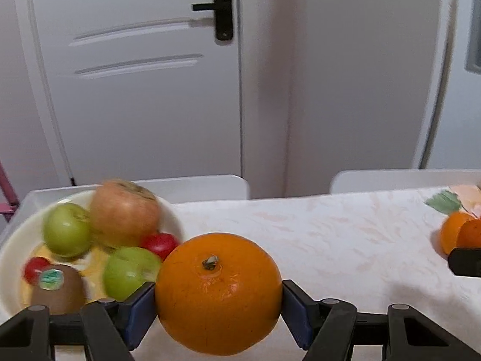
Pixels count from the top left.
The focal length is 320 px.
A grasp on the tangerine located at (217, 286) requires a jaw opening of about 5.4 cm.
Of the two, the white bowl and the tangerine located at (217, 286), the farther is the white bowl.
